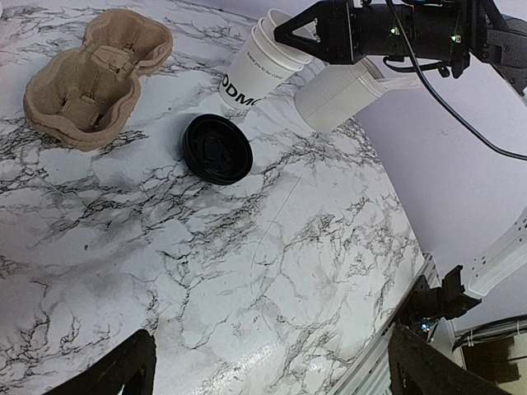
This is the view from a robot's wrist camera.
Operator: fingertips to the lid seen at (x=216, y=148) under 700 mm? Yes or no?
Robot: Yes.
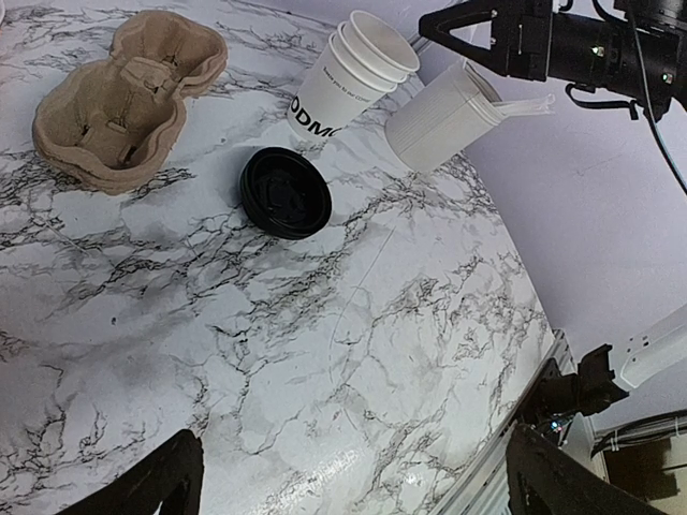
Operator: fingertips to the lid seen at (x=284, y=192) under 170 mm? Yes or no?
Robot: No.
